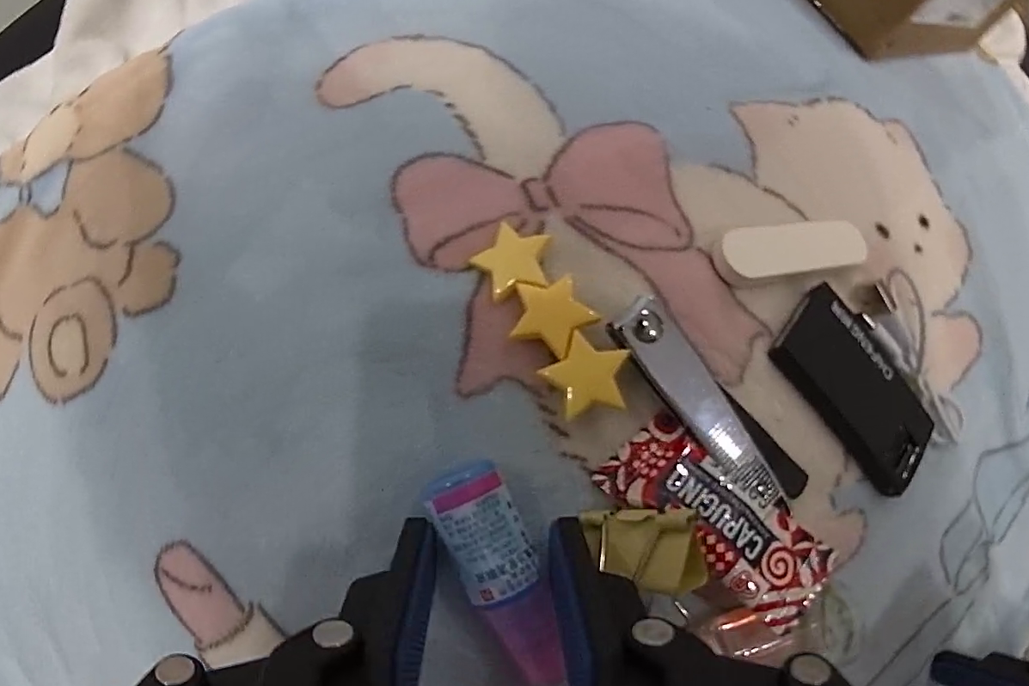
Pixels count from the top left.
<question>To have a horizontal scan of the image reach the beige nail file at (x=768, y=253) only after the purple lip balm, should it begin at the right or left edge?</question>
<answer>left</answer>
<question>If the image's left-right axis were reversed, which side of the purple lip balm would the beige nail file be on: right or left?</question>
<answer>left</answer>
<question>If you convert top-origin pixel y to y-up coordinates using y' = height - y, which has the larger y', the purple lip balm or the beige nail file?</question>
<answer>the beige nail file</answer>
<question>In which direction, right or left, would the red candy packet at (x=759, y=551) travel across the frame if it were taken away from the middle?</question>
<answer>right</answer>
